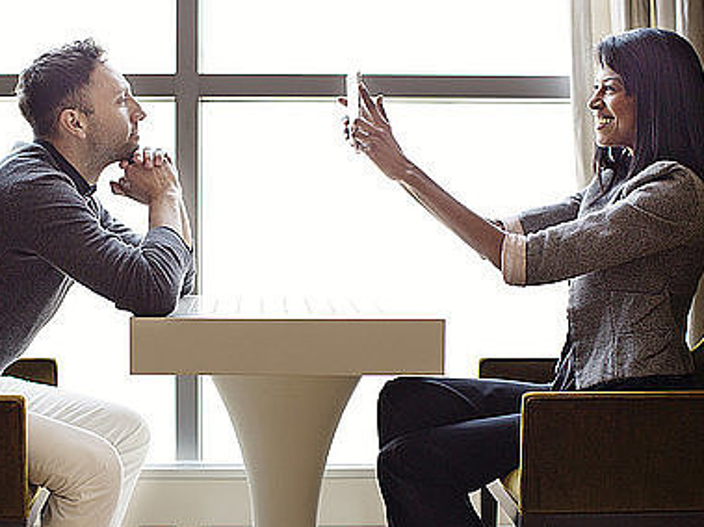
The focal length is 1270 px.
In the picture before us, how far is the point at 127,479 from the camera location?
248 cm

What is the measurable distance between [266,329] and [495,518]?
1.04 metres

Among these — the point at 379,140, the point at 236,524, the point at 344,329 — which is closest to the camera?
the point at 344,329

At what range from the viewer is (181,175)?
10.4 feet

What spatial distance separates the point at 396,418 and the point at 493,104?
1106mm

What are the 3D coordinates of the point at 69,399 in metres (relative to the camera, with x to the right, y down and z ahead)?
(-0.57, 0.27, 2.53)

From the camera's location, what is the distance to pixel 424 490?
221cm

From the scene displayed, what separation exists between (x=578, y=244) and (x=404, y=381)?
0.52 meters

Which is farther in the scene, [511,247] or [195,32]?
[195,32]

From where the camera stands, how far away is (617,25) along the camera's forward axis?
303 centimetres

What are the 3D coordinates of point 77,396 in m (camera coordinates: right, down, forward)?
(-0.56, 0.27, 2.56)

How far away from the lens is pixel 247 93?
3.19 meters

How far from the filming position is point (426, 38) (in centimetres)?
327

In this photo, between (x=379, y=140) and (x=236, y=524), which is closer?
(x=379, y=140)

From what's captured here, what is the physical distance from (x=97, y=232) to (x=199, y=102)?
1.15m

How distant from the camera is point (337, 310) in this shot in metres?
2.11

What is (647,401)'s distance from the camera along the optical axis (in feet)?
6.68

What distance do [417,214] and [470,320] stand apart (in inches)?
12.2

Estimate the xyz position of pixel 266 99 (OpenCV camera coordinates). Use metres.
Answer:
(-0.22, -0.42, 3.21)

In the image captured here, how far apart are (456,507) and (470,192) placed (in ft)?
4.12

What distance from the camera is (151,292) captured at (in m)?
2.03

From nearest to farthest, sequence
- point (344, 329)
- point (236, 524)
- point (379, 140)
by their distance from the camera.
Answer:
point (344, 329) < point (379, 140) < point (236, 524)

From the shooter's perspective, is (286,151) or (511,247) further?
(286,151)
